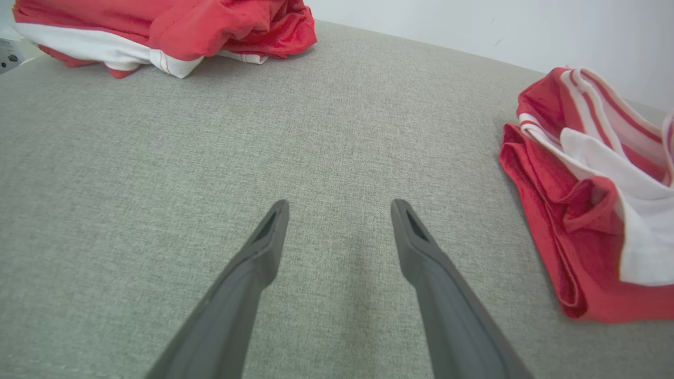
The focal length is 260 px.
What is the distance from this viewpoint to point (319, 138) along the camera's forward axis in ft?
0.574

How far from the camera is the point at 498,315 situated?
0.127 m

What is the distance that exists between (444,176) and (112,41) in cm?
26.0

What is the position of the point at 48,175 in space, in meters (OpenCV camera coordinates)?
(-0.158, -0.004, 0.135)

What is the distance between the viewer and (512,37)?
0.505 meters

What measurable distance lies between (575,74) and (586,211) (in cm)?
8.8

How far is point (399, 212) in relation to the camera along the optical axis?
0.094m

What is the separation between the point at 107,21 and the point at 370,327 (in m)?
0.275

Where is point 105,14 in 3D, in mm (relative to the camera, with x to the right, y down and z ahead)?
(-171, -127, 183)

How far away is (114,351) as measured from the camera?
100mm

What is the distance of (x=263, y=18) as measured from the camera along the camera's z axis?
18.5 cm

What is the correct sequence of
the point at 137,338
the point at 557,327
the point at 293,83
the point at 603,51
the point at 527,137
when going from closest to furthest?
1. the point at 137,338
2. the point at 557,327
3. the point at 527,137
4. the point at 293,83
5. the point at 603,51

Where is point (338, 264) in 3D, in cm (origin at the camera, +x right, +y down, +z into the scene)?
(0.3, 4.2, 13.1)

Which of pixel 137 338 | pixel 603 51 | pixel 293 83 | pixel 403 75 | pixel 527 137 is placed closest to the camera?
pixel 137 338

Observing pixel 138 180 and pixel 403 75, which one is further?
pixel 403 75

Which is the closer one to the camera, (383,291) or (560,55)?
(383,291)

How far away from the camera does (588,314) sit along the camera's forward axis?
0.389ft

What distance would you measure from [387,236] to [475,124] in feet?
0.439

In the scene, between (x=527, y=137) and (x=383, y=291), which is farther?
(x=527, y=137)

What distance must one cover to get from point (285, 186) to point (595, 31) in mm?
715

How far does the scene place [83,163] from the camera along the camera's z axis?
0.142 metres

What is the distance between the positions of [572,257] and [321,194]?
0.476 ft

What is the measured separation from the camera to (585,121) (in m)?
0.155
